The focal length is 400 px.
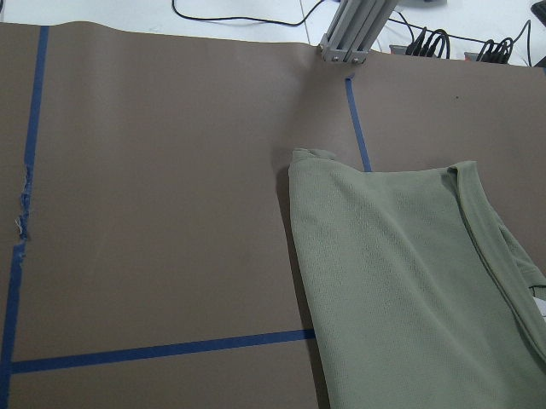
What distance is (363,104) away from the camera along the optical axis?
0.567 metres

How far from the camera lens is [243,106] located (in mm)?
516

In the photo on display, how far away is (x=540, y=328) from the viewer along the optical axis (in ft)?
1.547

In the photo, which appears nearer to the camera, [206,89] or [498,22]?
[206,89]

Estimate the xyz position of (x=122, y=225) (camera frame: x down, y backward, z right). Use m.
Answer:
(0.019, -0.416, -0.158)

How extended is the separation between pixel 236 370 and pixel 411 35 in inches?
27.89

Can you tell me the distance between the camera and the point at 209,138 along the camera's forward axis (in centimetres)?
48.4

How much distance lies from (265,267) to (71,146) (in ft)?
0.828

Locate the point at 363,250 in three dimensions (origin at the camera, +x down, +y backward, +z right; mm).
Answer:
(51, -469, 106)

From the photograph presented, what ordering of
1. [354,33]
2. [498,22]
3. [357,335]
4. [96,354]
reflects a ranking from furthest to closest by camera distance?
[498,22]
[354,33]
[357,335]
[96,354]

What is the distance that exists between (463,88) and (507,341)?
1.271 feet

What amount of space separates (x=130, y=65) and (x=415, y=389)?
1.645 ft

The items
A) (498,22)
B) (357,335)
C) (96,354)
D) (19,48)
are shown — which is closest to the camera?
(96,354)

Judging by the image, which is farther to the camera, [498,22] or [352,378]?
[498,22]

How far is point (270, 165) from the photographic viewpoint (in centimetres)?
49.0

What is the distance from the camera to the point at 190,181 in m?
0.455

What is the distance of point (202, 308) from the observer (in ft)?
1.317

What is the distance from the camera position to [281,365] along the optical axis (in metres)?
0.398

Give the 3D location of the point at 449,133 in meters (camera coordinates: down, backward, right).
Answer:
(-0.109, -0.585, 0.259)

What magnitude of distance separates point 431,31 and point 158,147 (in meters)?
0.595

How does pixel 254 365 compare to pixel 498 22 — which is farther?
pixel 498 22

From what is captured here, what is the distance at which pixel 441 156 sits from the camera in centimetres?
56.3

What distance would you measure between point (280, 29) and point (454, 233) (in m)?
0.477
